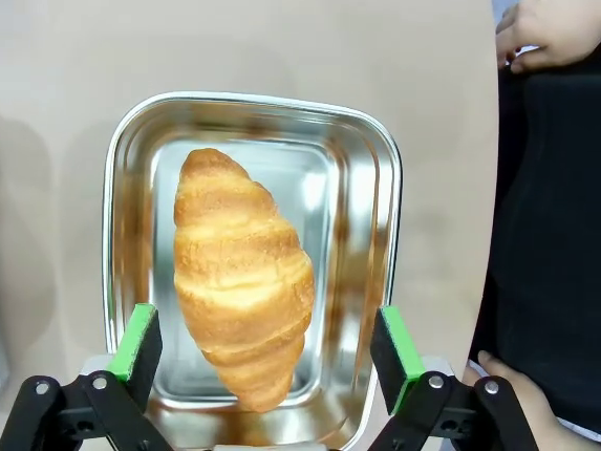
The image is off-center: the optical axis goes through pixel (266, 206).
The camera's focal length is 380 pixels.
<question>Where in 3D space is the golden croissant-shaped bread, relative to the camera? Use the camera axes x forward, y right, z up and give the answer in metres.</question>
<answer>(0.162, -0.010, -0.026)</answer>
